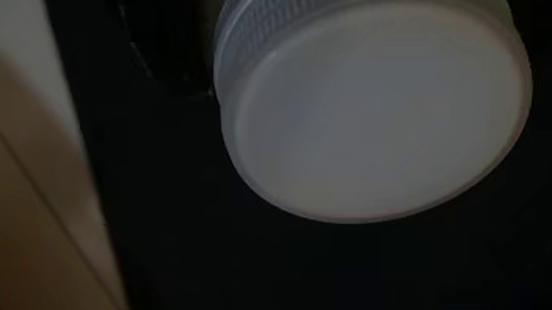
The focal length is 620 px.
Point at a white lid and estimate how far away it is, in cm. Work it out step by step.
Position in the image: (372, 75)
Endpoints: (222, 100), (516, 34)
Size in the image = √((516 - 222)² + (100 - 34)²) = 301 px
True size ≈ 3.2 cm
Distance from the camera = focal length × true size / size in the image = 620 × 3.2 / 301 = 6.6 cm
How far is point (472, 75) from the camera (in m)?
0.07
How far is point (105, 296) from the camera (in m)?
0.83
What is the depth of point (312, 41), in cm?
6.2
